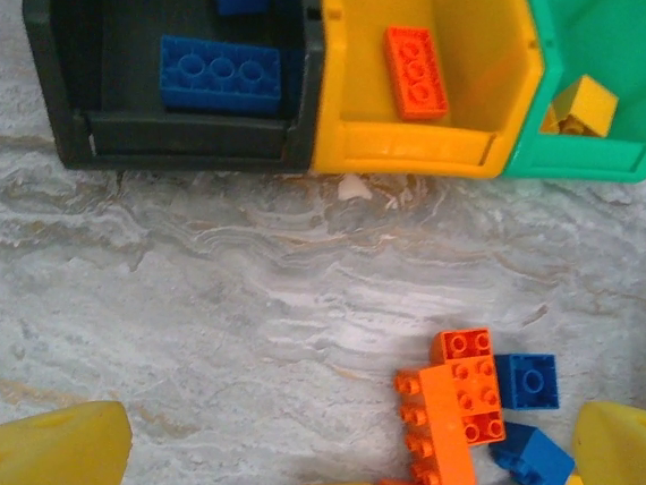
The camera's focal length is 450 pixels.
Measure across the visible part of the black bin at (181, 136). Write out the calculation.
Actual size ≈ 11.9 cm
Opposite edges: (40, 80), (321, 80)
Apparent size = 321 - 40 = 281 px
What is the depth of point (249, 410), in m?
0.234
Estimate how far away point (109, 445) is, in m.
0.087
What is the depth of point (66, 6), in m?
0.190
